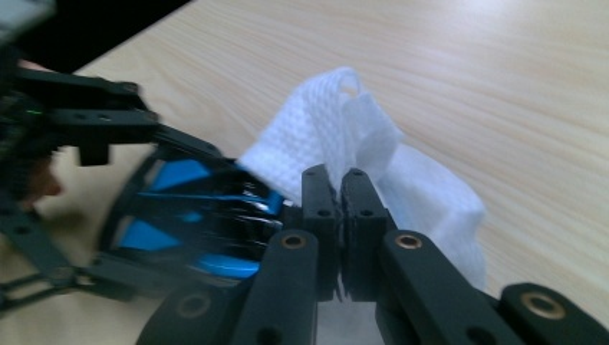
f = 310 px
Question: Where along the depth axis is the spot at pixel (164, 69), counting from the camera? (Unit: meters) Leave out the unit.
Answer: 0.301

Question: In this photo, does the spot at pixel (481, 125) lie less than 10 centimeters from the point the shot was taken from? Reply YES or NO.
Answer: NO.

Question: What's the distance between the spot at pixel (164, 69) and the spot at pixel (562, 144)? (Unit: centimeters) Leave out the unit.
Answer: 31.5

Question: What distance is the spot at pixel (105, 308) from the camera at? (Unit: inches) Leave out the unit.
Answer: 6.4

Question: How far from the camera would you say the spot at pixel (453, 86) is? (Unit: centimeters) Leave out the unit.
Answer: 20.0

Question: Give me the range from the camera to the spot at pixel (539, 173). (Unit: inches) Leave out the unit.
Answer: 5.9

